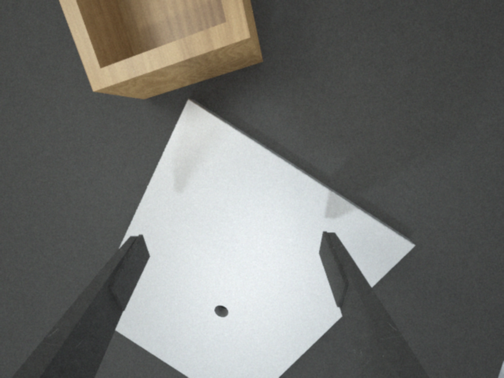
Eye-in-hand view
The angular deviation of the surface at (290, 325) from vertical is 90 deg.
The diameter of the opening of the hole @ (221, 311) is 1 cm.
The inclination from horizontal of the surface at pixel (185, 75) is 90 deg.
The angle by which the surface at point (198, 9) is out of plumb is 90 deg.
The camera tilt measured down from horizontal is 71 deg.
